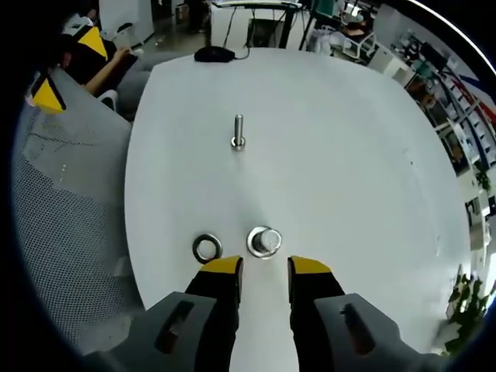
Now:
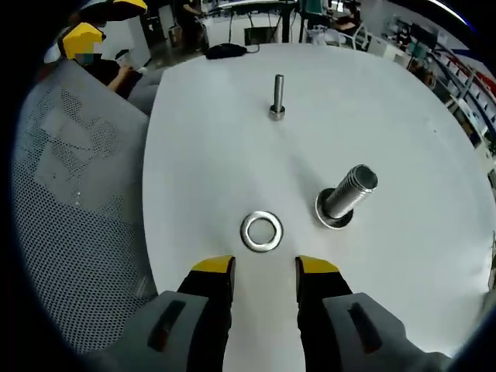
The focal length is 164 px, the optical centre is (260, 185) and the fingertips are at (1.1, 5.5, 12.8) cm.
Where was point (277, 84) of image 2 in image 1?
[236, 123]
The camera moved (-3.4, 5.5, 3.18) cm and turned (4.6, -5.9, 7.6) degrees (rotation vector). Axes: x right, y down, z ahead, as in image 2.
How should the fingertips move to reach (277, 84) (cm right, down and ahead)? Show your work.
In image 1: (236, 123)
Lens distortion: too large to triangulate
Depth by eye ~ 15.2 cm
Right of the camera ~ 1.8 cm
Down from the camera ~ -10.8 cm
From the fingertips = (right, down, depth) - fingertips = (1.8, -10.8, 15.2) - (1.1, 5.5, 12.8) = (0.7, -16.3, 2.4) cm
Between the fingers? no
